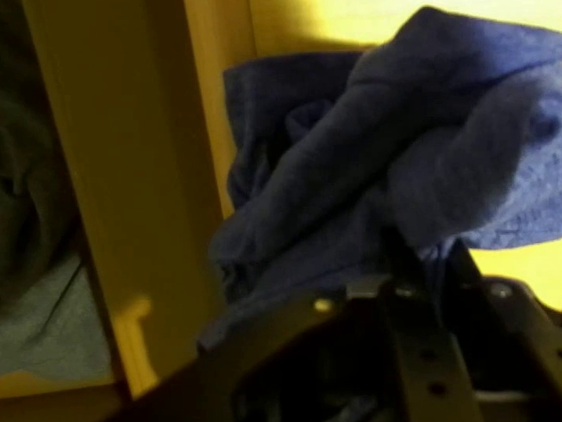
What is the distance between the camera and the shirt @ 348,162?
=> The depth is 0.159 meters.
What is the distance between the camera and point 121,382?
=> The depth is 0.720 meters.
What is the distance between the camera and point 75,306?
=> The depth is 0.549 meters.
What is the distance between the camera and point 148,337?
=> The depth is 0.376 meters.
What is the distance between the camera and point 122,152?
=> The depth is 0.321 meters.
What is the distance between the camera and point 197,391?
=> The depth is 0.096 meters.
